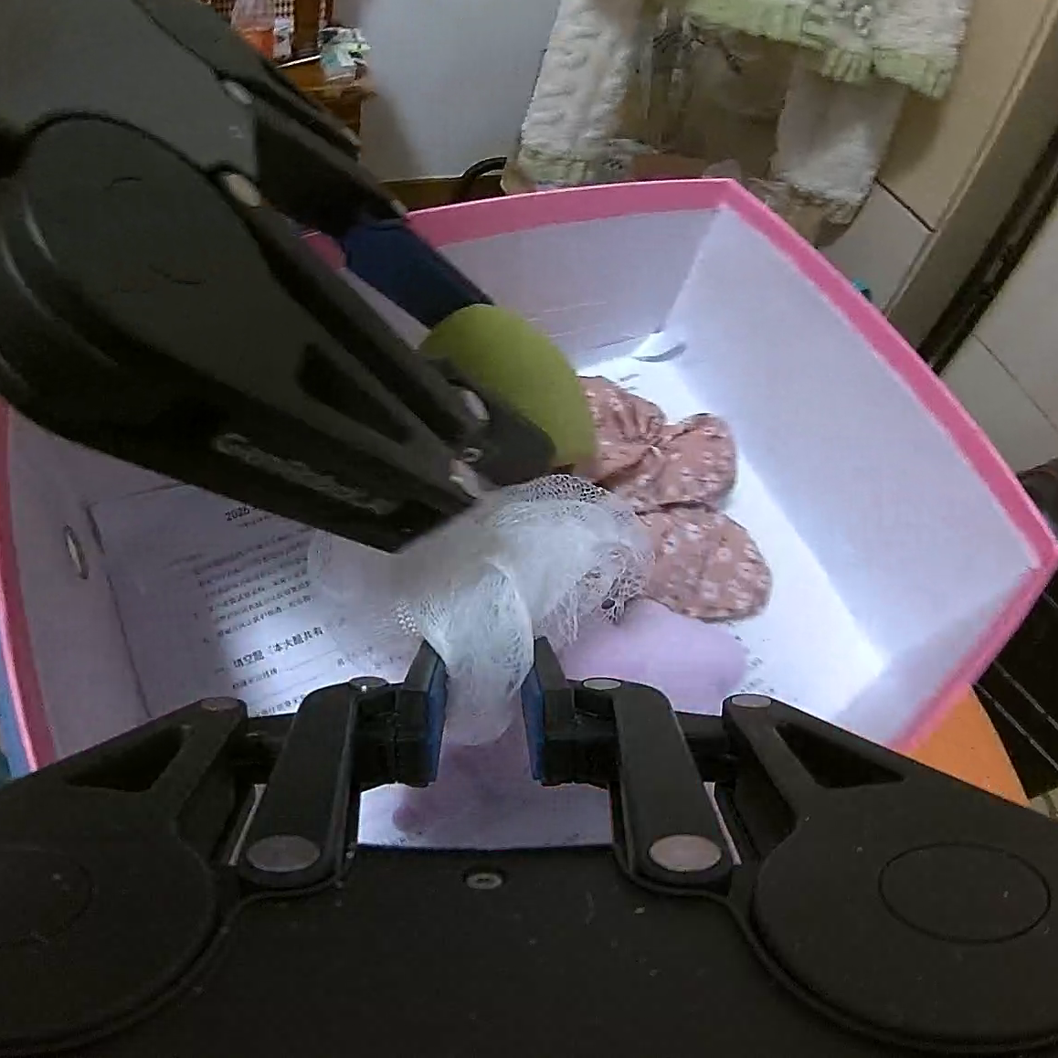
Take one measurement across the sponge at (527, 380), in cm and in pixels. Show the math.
Real size ≈ 5.2 cm
Opposite edges: (450, 315), (596, 438)
Size in pixels = √((596 − 450)² + (438 − 315)²) = 191 px
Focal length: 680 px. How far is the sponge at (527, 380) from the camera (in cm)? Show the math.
Distance = focal length × real size / size in pixels = 680 × 5.2 / 191 = 18.5 cm
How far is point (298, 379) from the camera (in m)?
0.088
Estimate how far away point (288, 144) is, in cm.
13.0
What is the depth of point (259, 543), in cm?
25.1
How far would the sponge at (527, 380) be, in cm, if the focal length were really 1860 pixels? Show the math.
Distance = focal length × real size / size in pixels = 1860 × 5.2 / 191 = 50.6 cm
